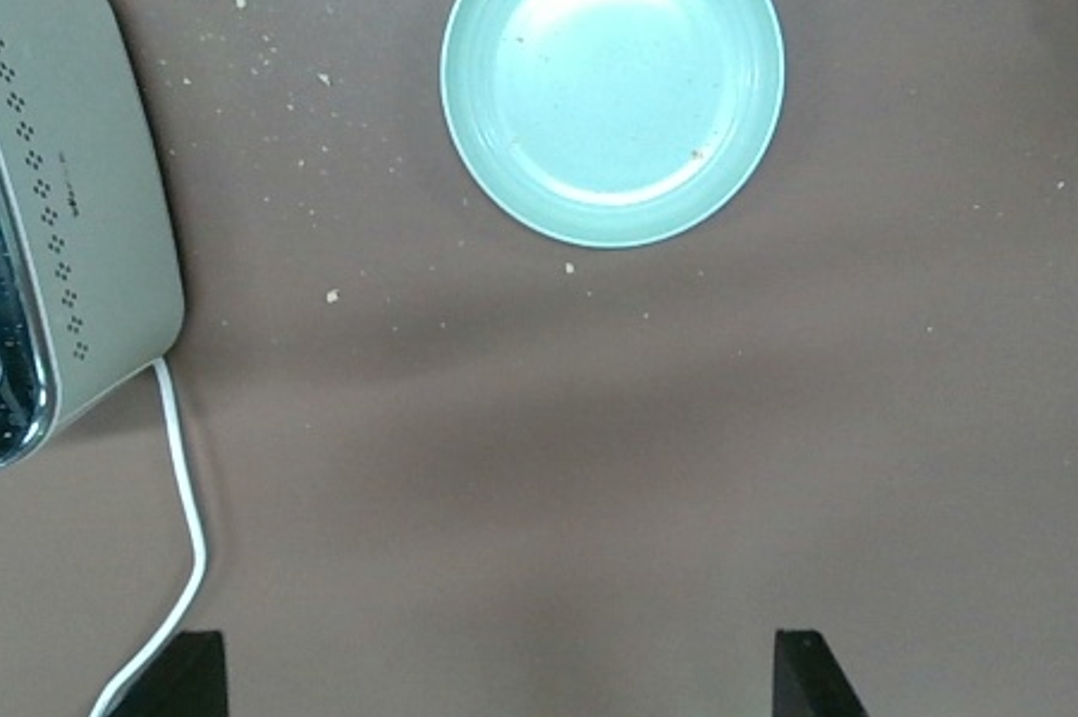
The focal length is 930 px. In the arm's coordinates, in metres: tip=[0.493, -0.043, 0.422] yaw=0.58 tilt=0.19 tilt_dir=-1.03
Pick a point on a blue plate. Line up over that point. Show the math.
Blue plate: pixel (615, 39)
Spot straight below the gripper: (548, 213)
Gap right in the image ~ 0.042 m
Gap up in the image ~ 0.100 m
Image right, in the arm's axes = (cos(yaw), sin(yaw)) = (cos(0.58), sin(0.58)) = (0.836, 0.548)
Image up, in the arm's axes = (-sin(yaw), cos(yaw)) = (-0.548, 0.836)
Move = gap right * image right + gap up * image up = 0.042 * (0.836, 0.548) + 0.100 * (-0.548, 0.836) = (-0.020, 0.107) m
Target = tip + move = (0.493, -0.043) + (-0.020, 0.107) = (0.473, 0.064) m
Length of the move = sqrt((-0.020)**2 + 0.107**2) = 0.109 m
Already lined up (within 0.02 m)? 0.109 >= 0.02, so no
